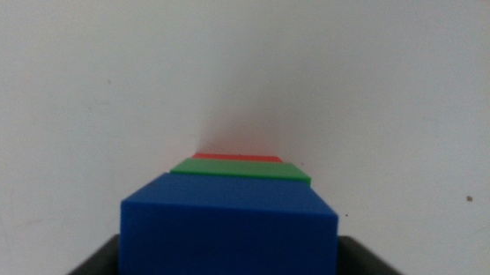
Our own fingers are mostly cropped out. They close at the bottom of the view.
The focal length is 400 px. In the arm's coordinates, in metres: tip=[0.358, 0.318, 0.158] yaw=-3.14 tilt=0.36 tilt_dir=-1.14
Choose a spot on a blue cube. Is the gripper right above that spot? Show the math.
Blue cube: pixel (230, 256)
Where the gripper would land: (230, 264)
Offset right in the picture ~ 0.003 m
Offset up in the picture ~ 0.009 m
Picture right, in the arm's axes = (cos(yaw), sin(yaw)) = (cos(-3.14), sin(-3.14)) = (-1.000, -0.002)
Picture up, in the arm's axes = (-sin(yaw), cos(yaw)) = (0.002, -1.000)
Move = offset right * picture right + offset up * picture up = 0.003 * (-1.000, -0.002) + 0.009 * (0.002, -1.000) = (-0.003, -0.009) m
Target = tip + move = (0.358, 0.318) + (-0.003, -0.009) = (0.355, 0.309) m
Length of the move = sqrt((-0.003)**2 + (-0.009)**2) = 0.009 m
Lined up (within 0.02 m)? 0.009 < 0.02, so yes
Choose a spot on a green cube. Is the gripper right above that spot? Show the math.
Green cube: pixel (241, 170)
Where the gripper would land: (230, 264)
Offset right in the picture ~ 0.000 m
Offset up in the picture ~ 0.025 m
Picture right, in the arm's axes = (cos(yaw), sin(yaw)) = (cos(-3.14), sin(-3.14)) = (-1.000, -0.002)
Picture up, in the arm's axes = (-sin(yaw), cos(yaw)) = (0.002, -1.000)
Move = offset right * picture right + offset up * picture up = 0.000 * (-1.000, -0.002) + 0.025 * (0.002, -1.000) = (0.000, -0.025) m
Target = tip + move = (0.358, 0.318) + (0.000, -0.025) = (0.358, 0.293) m
Length of the move = sqrt(0.000**2 + (-0.025)**2) = 0.025 m
Lined up (within 0.02 m)? 0.025 >= 0.02, so no
